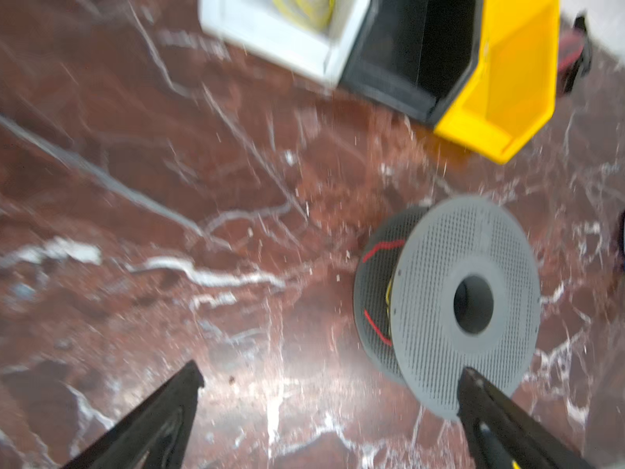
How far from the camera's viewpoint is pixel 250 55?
254 mm

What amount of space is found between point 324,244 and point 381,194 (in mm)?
87

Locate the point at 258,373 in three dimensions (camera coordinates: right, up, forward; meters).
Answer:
(-0.049, -0.119, 0.244)

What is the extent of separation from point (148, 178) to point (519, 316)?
0.378 metres

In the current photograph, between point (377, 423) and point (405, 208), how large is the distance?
224mm

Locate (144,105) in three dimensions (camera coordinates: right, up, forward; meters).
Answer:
(-0.138, 0.099, 0.225)

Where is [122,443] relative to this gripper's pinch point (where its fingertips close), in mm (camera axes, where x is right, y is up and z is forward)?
(-51, 3, -28)

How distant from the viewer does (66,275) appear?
0.670ft

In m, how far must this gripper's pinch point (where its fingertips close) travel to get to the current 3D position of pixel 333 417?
0.211

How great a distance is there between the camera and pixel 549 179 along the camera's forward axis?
1.310 feet

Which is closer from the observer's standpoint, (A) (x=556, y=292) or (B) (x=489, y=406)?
(B) (x=489, y=406)

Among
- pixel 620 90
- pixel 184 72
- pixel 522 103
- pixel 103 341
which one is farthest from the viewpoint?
pixel 620 90

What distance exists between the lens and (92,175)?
21.2 cm

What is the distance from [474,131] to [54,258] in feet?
1.337

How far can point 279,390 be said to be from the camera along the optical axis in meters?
0.249

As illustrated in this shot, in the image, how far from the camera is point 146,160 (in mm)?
223

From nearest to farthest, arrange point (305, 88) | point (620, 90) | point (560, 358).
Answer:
1. point (305, 88)
2. point (560, 358)
3. point (620, 90)

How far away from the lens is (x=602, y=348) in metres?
0.429

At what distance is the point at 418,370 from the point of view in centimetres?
22.1

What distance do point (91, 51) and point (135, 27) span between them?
0.039m

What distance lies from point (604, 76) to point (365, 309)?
646mm

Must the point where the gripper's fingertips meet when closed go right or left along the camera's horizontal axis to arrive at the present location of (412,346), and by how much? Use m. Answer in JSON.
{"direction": "right", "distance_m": 0.081}

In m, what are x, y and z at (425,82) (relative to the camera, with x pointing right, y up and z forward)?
(0.134, 0.167, 0.301)

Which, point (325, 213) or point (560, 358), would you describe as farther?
point (560, 358)

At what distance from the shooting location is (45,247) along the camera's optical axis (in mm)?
201

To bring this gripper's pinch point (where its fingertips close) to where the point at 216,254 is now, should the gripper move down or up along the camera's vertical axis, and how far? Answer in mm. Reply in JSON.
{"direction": "up", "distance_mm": 34}

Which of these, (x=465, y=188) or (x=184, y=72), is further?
(x=465, y=188)
